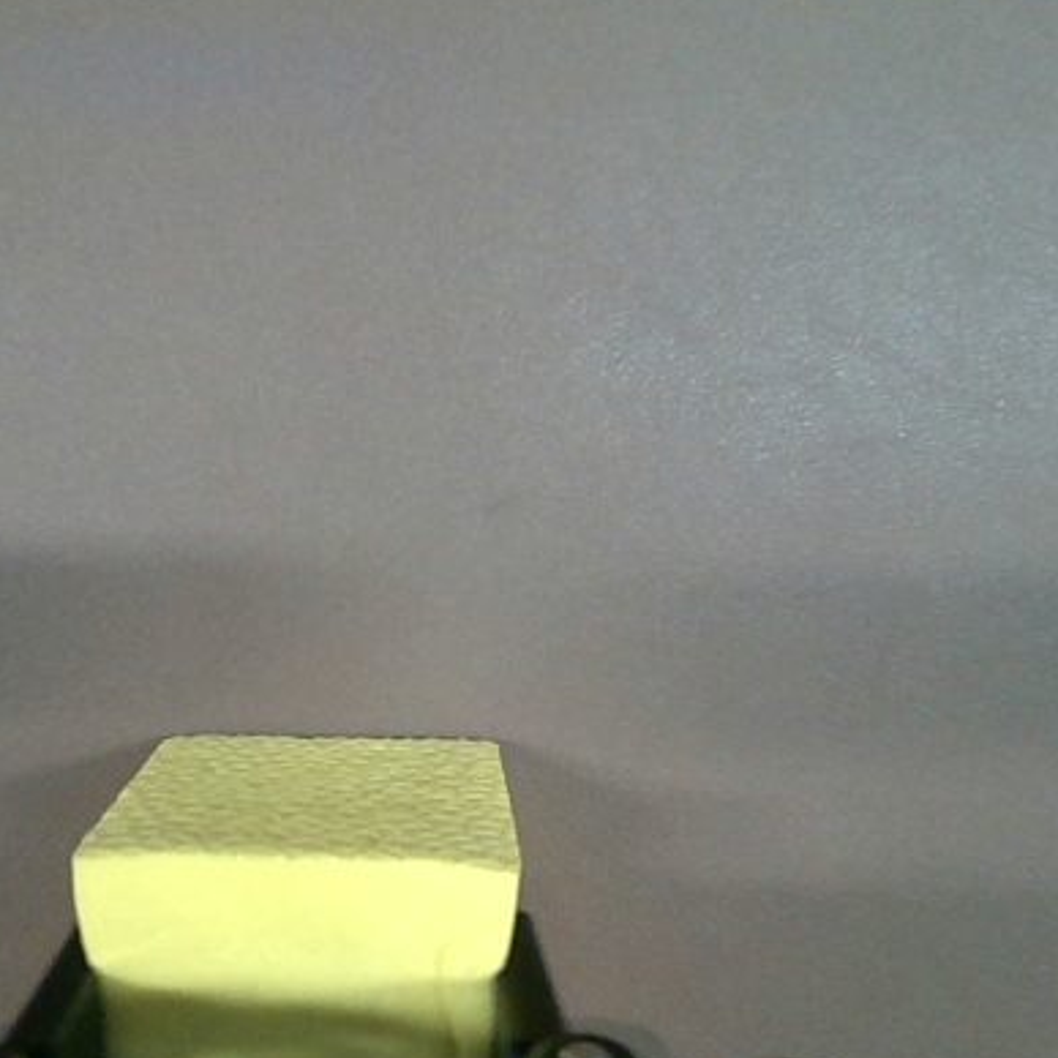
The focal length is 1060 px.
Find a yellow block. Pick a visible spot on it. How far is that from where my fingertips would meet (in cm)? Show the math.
Where the fingertips would meet: pixel (304, 961), depth ≈ 16.4 cm
Yellow block: pixel (298, 901), depth ≈ 12.9 cm
Forward = object depth - fingertip depth = 12.9 - 16.4 = -3.5 cm
Right of the fingertips ≈ 0.2 cm
Down from the fingertips ≈ -2.0 cm
Total distance = √(forward² + right² + down²) = √((-3.5)² + 0.2² + (-2.0)²) = 4.0 cm
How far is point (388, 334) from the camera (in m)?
0.187
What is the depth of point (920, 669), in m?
0.191
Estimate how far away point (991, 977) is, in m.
0.196
